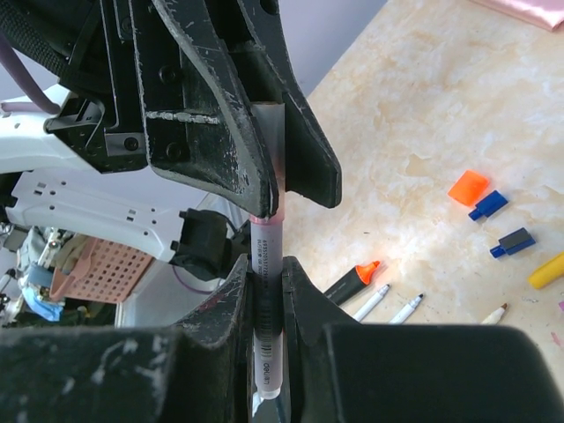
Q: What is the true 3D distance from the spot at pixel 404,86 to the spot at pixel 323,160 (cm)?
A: I'd say 44.5 cm.
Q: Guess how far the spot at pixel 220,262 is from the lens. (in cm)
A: Maybe 50.6 cm.
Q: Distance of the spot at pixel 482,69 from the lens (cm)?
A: Approximately 39.6 cm.
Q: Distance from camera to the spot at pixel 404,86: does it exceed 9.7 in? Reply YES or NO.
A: YES
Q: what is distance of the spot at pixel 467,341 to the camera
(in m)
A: Roughly 0.034 m from the viewpoint.
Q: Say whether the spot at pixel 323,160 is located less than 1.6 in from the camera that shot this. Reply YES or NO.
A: NO
